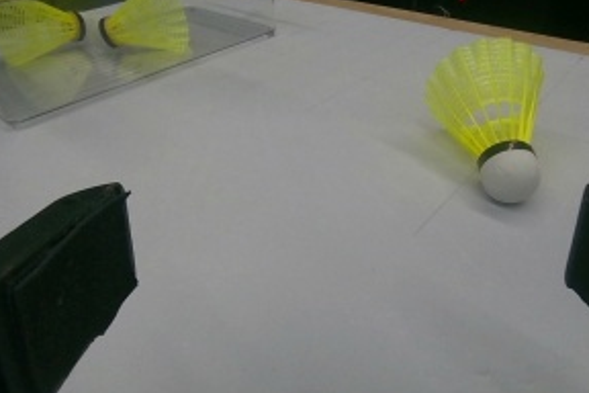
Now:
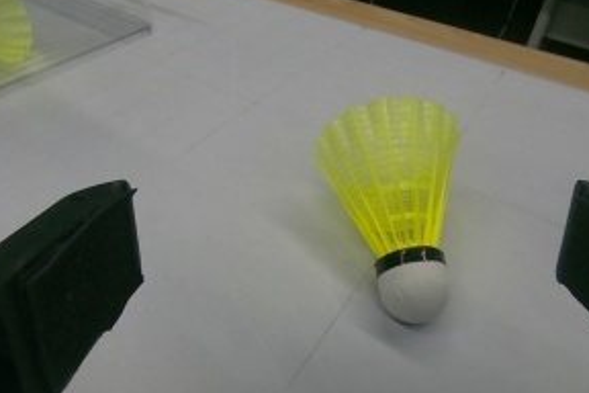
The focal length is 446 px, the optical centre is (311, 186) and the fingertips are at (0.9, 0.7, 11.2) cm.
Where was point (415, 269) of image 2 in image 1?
[512, 155]
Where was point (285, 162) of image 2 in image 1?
[395, 113]
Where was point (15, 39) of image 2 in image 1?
[178, 37]
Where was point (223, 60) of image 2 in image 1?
[336, 51]
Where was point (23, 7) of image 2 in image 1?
[184, 14]
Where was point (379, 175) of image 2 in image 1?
[480, 93]
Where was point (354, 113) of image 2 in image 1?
[460, 51]
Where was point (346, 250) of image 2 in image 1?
[451, 164]
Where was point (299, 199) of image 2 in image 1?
[409, 134]
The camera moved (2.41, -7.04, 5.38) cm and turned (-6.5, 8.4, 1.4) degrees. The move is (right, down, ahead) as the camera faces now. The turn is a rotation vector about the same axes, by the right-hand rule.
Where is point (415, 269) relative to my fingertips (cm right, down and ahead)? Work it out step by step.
Match in image 1: (512, 155)
Lens distortion: small
Without the rotation = (512, 155) rotated by (6.5, -8.4, -1.4) degrees = (439, 102)
Parallax in y = 102 − 269 = -167 px
Pixels from centre = 102 − 186 = -84 px
Depth = (focal length × move down − pixels from centre × move ahead) ÷ parallax = (446 × (-7.04) − (-84) × 5.38) ÷ (-167) = (-3139.84 − (-451.92)) ÷ (-167) = -2687.92 ÷ (-167) = 16.1 cm
Right of the camera = (x − centre x) × depth ÷ focal length = (415 − 311) × 16.1 ÷ 446 = 3.8 cm
Down from the camera = (y − centre y) × depth ÷ focal length = (269 − 186) × 16.1 ÷ 446 = 3.0 cm
Offset = (right, down, depth) − fingertips = (3.8, 3.0, 16.1) − (0.9, 0.7, 11.2) = (2.9, 2.3, 4.9) cm
Is that point where the fingertips would close? no
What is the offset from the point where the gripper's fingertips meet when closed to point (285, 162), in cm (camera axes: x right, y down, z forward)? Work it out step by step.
Match in image 1: (395, 113)
Lens distortion: small
Without the rotation = (395, 113) rotated by (6.5, -8.4, -1.4) degrees = (327, 60)
Parallax in y = 60 − 162 = -102 px
Pixels from centre = 60 − 186 = -126 px
Depth = (focal length × move down − pixels from centre × move ahead) ÷ parallax = (446 × (-7.04) − (-126) × 5.38) ÷ (-102) = (-3139.84 − (-677.88)) ÷ (-102) = -2461.96 ÷ (-102) = 24.1 cm
Right of the camera = (x − centre x) × depth ÷ focal length = (285 − 311) × 24.1 ÷ 446 = -1.4 cm
Down from the camera = (y − centre y) × depth ÷ focal length = (162 − 186) × 24.1 ÷ 446 = -1.3 cm
Offset = (right, down, depth) − fingertips = (-1.4, -1.3, 24.1) − (0.9, 0.7, 11.2) = (-2.3, -2.0, 12.9) cm
Is that point where the fingertips would close? no
